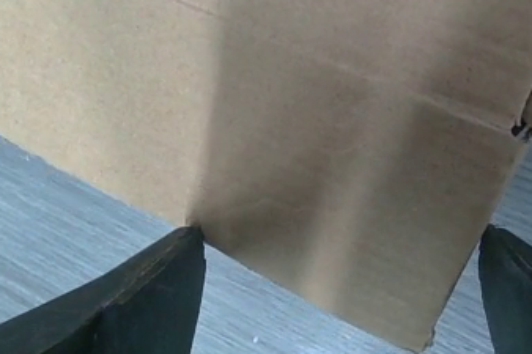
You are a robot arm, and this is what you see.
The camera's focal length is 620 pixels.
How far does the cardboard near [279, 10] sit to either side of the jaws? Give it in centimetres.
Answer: left: 1.0
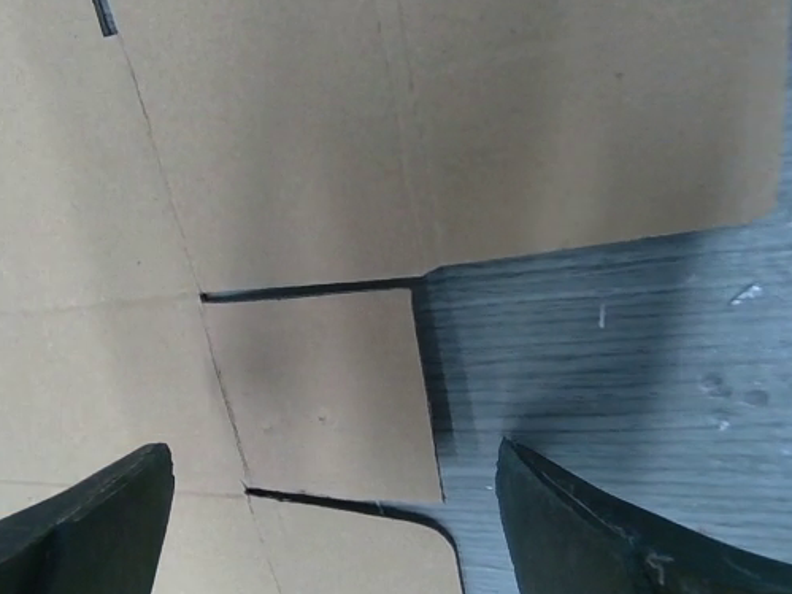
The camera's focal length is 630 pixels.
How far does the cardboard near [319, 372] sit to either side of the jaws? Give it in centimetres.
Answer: left: 0.2
